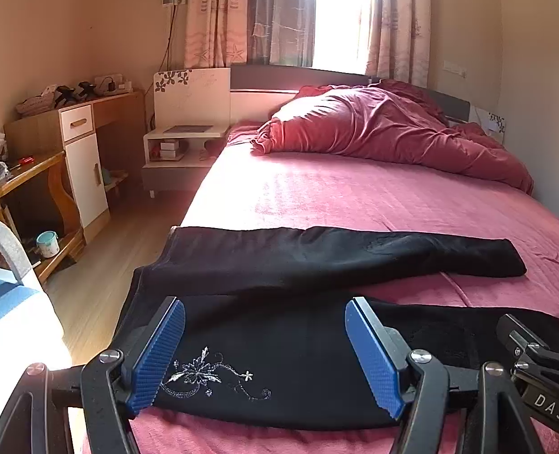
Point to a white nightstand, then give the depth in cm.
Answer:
(185, 153), 173.1 cm

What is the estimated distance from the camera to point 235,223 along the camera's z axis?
618mm

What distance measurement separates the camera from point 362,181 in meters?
0.910

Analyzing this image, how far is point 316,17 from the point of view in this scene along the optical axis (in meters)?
1.502

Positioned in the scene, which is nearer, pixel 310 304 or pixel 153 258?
pixel 310 304

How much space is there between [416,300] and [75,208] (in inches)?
55.51

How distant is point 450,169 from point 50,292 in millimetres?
1936

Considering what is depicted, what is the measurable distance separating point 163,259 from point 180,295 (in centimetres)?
12.7

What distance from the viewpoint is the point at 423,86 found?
169.7 centimetres

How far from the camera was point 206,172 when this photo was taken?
1.601 meters

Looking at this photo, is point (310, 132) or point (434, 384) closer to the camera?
point (434, 384)

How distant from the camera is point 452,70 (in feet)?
5.598

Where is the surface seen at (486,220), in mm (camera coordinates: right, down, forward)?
(687, -20, 732)

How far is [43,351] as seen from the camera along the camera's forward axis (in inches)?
18.61

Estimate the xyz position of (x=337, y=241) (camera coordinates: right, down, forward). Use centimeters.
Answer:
(11.2, 2.9, 52.8)

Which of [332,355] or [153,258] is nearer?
[332,355]

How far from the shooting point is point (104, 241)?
1.275 meters

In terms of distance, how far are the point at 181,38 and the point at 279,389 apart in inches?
82.95
